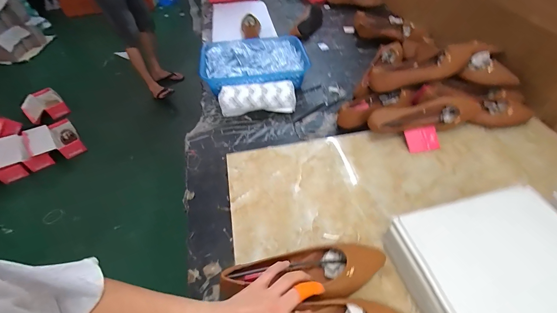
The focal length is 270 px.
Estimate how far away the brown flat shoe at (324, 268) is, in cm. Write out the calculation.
Edge pixels: (221, 272), (378, 270)
True size across the view ≈ 24.5 cm
Apparent size = √((378 − 221)² + (272 − 270)²) = 157 px
Depth = focal length × true size ÷ apparent size = 270 × 24.5 ÷ 157 = 42.1 cm
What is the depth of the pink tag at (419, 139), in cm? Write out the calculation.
Edge pixels: (406, 143), (437, 136)
True size across the view ≈ 7.7 cm
Apparent size = √((437 − 406)² + (143 − 136)²) = 32 px
Depth = focal length × true size ÷ apparent size = 270 × 7.7 ÷ 32 = 65.0 cm
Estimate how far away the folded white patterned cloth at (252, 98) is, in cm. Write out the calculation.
Edge pixels: (218, 101), (295, 96)
True size across the view ≈ 21.7 cm
Apparent size = √((295 − 218)² + (101 − 96)²) = 77 px
Depth = focal length × true size ÷ apparent size = 270 × 21.7 ÷ 77 = 76.1 cm
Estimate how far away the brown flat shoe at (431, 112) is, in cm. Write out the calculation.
Edge pixels: (369, 127), (480, 106)
True size across the view ≈ 27.4 cm
Apparent size = √((480 − 369)² + (127 − 106)²) = 113 px
Depth = focal length × true size ÷ apparent size = 270 × 27.4 ÷ 113 = 65.5 cm
